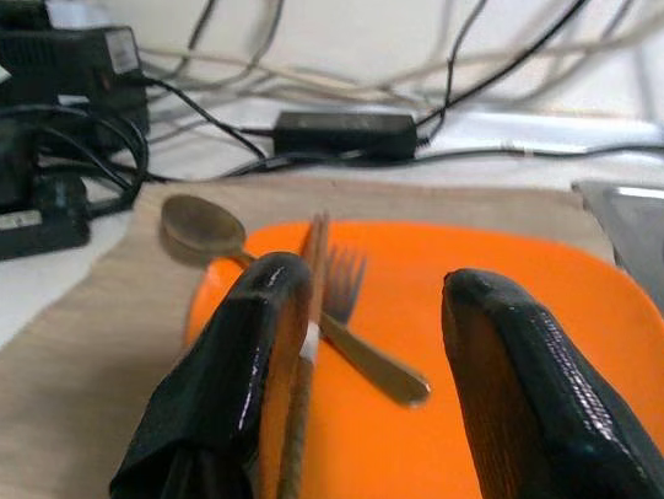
closest to lens, point 22,482 or point 338,322: Point 22,482
further back: point 502,23 or point 19,447: Point 502,23
point 376,127 depth estimate: 0.461 m
sensor-to-point 587,189 distance: 0.418 m
